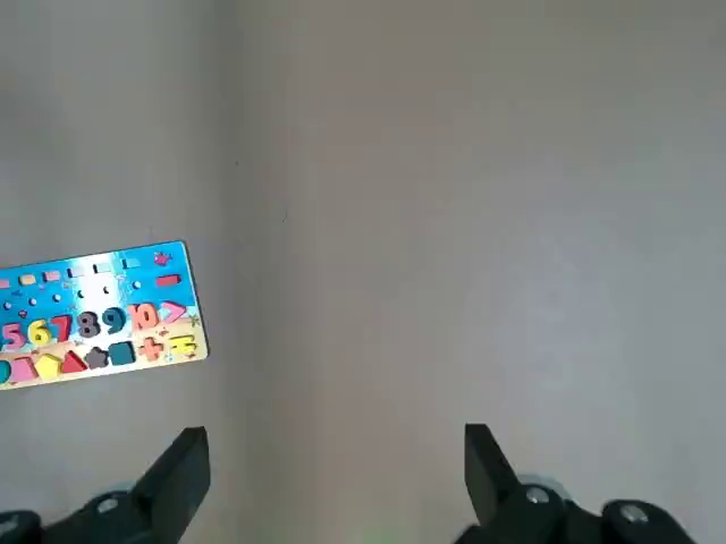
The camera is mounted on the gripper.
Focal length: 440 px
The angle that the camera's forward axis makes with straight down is 7 degrees.
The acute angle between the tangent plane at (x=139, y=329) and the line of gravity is 89 degrees.
